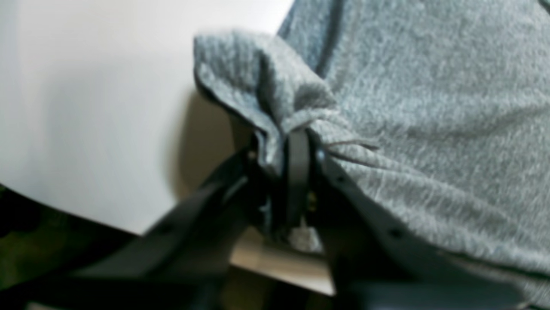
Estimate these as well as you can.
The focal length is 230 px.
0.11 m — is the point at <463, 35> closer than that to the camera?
Nope.

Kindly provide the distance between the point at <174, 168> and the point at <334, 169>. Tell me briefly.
Looks like 0.107 m.

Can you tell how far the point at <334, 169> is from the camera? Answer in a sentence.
It's roughly 0.093 m from the lens.

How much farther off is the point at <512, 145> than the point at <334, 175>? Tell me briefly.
Just about 0.073 m.

